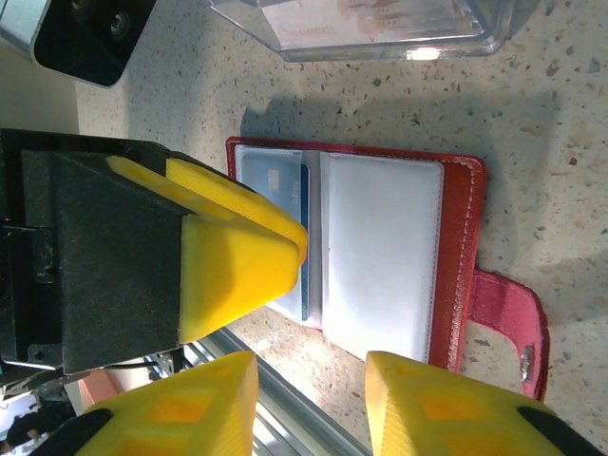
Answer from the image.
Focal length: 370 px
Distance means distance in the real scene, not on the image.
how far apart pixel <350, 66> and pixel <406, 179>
Best guess: 5.7 centimetres.
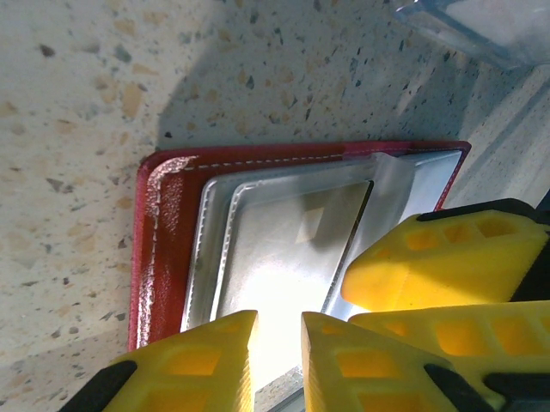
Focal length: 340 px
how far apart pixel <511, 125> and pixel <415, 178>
Best guess: 13.2 centimetres.
